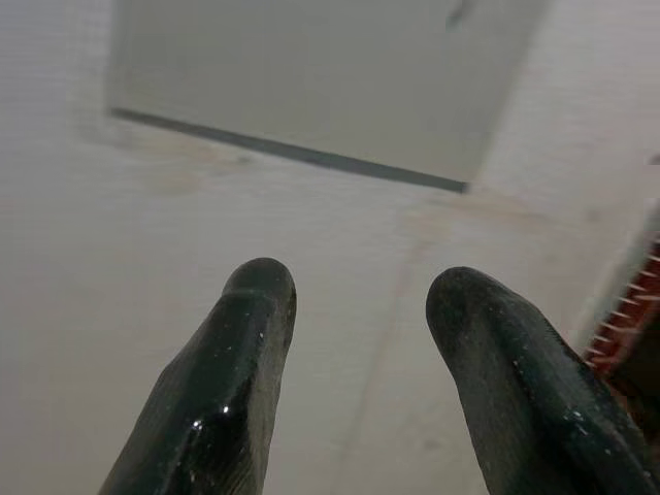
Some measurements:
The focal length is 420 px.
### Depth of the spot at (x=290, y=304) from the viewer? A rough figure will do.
10 cm

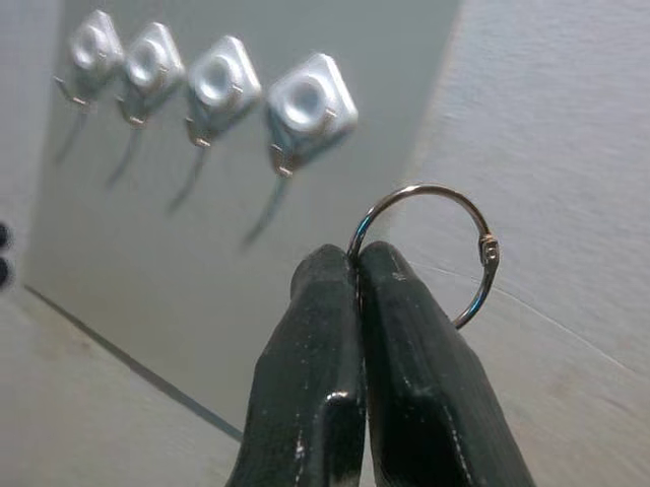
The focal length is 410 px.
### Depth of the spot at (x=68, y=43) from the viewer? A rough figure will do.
29 cm

